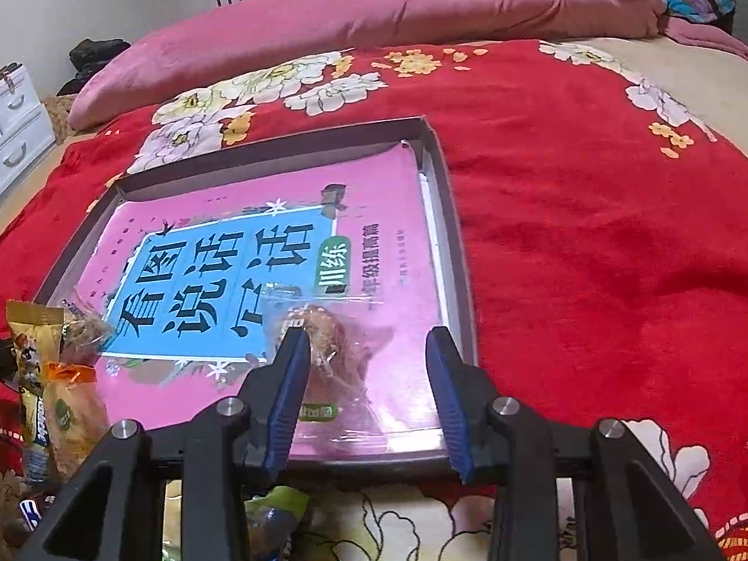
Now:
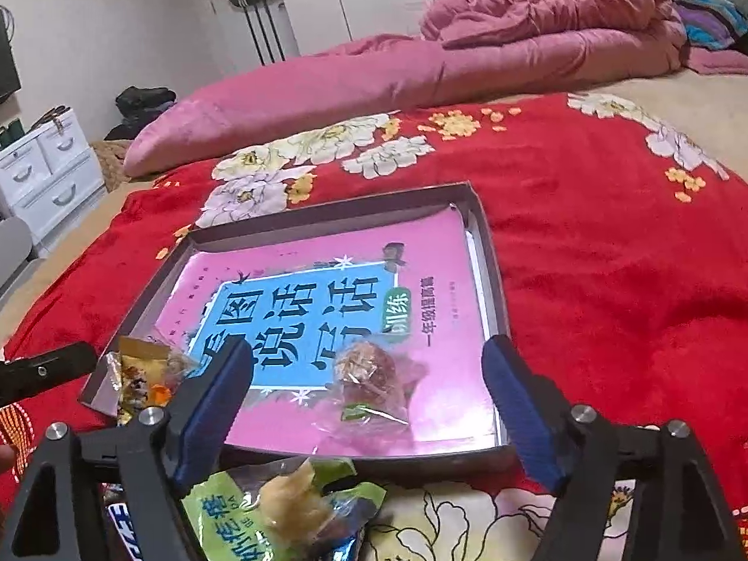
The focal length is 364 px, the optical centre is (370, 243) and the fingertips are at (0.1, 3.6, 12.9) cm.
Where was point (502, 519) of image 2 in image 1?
[461, 536]
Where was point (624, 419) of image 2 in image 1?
[611, 404]
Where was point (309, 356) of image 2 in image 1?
[229, 320]
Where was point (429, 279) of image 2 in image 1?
[373, 226]
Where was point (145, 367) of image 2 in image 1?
[35, 334]
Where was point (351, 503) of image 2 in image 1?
[262, 515]
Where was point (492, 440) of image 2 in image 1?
[439, 435]
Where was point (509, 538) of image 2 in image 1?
[470, 559]
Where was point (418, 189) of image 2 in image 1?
[365, 124]
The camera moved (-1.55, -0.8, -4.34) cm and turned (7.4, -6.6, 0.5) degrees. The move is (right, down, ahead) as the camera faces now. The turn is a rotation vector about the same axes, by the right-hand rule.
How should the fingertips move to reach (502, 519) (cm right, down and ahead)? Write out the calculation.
In image 1: (461, 536)
Lens distortion: noticeable, but triangulation still works here
With the camera's turn undone = (461, 536) rotated by (-7.4, 6.6, -0.5) degrees = (526, 637)
Parallax in y = 637 − 519 = 118 px
Pixels from centre = 637 − 243 = 394 px
Depth = (focal length × move down − pixels from centre × move ahead) ÷ parallax = (364 × (-0.8) − 394 × (-4.34)) ÷ 118 = (-291.2 − (-1709.96)) ÷ 118 = 1418.76 ÷ 118 = 12.0 cm
Right of the camera ≈ 5.9 cm
Down from the camera ≈ 12.3 cm
Offset = (right, down, depth) − fingertips = (5.9, 12.3, 12.0) − (0.1, 3.6, 12.9) = (5.8, 8.7, -0.9) cm
Between the fingers? no
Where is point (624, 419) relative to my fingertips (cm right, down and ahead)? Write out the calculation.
In image 1: (611, 404)
Lens distortion: too large to triangulate
Depth by eye ≈ 13.7 cm
Right of the camera ≈ 13.1 cm
Down from the camera ≈ 9.1 cm
Offset = (right, down, depth) − fingertips = (13.1, 9.1, 13.7) − (0.1, 3.6, 12.9) = (13.0, 5.5, 0.8) cm
Between the fingers? no
